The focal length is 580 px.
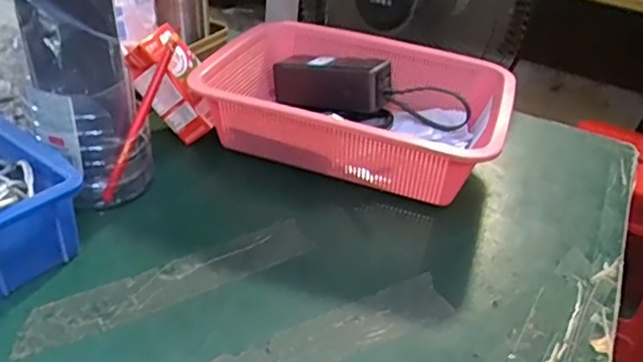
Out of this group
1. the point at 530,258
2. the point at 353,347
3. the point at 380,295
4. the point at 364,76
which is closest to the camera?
the point at 353,347

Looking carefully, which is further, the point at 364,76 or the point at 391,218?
the point at 364,76

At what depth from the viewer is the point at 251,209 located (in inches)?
20.89

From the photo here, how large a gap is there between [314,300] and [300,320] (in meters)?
0.025

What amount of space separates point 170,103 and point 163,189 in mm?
91

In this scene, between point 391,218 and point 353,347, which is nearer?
point 353,347

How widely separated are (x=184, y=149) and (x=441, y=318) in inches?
12.41

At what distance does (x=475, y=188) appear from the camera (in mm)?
550

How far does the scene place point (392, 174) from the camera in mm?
525

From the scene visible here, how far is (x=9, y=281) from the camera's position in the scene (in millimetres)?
407

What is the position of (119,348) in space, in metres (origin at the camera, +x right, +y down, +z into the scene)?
(-0.135, 0.112, 0.385)

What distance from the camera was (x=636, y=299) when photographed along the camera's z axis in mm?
1136

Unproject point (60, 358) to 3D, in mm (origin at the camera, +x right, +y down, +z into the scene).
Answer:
(-169, 115, 375)

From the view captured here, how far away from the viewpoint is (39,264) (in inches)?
16.60

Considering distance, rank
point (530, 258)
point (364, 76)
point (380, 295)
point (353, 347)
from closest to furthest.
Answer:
point (353, 347) < point (380, 295) < point (530, 258) < point (364, 76)

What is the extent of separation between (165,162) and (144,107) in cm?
9.1

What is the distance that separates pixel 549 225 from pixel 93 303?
40.1 cm

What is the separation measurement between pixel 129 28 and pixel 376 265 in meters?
0.362

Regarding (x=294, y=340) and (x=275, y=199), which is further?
(x=275, y=199)

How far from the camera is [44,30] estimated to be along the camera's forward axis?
45.4cm

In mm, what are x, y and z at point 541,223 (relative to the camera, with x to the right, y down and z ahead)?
(206, 40, 538)

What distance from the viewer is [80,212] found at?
497 mm

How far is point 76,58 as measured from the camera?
1.539 feet
